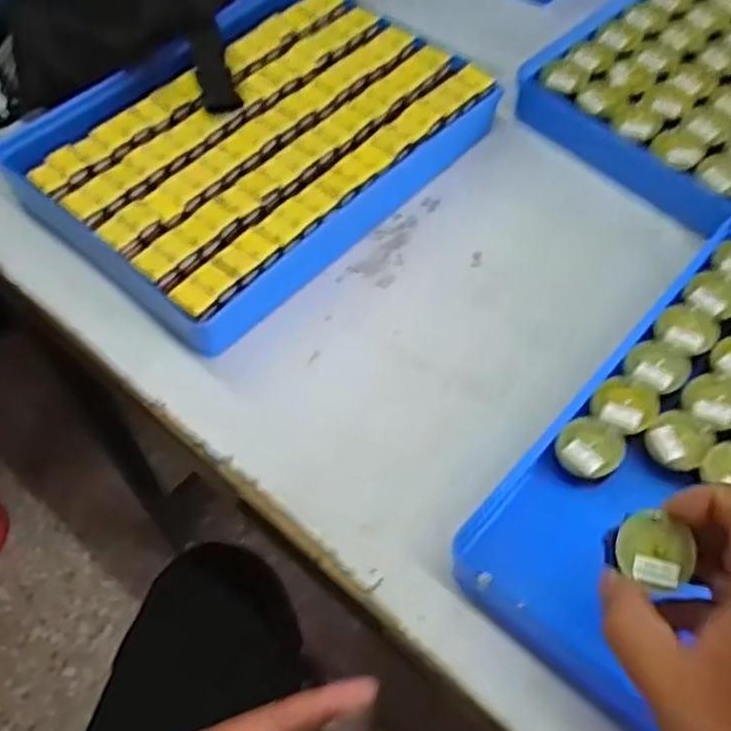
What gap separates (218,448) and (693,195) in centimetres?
37.5

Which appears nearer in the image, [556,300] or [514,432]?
[514,432]

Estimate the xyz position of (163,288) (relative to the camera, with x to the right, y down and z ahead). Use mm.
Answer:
(-127, -48, 475)

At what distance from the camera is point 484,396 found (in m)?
0.48

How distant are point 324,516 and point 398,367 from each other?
0.12 meters

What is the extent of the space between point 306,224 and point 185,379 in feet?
0.42

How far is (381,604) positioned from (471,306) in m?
0.22

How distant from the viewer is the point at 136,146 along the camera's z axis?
547mm

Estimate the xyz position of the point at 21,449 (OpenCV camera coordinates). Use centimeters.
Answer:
(-58.4, 14.3, 125.9)

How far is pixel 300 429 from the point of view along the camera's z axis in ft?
1.54

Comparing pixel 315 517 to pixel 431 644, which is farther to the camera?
pixel 315 517

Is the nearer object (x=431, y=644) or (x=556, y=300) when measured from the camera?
(x=431, y=644)

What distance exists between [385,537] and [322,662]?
0.78 meters

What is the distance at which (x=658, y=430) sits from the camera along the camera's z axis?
43.4 cm

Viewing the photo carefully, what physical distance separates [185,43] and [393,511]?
0.39 meters

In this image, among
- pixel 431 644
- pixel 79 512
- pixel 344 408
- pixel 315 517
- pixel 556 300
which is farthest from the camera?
pixel 79 512

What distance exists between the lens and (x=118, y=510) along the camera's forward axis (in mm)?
1268

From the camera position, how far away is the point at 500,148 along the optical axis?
1.945 feet

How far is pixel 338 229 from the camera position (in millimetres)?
528

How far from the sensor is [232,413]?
0.47 m

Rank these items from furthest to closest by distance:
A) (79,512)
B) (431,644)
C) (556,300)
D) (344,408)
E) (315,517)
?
(79,512)
(556,300)
(344,408)
(315,517)
(431,644)

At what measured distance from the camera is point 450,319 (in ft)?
1.70

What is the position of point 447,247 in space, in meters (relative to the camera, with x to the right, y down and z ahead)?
(0.059, -0.085, 0.553)
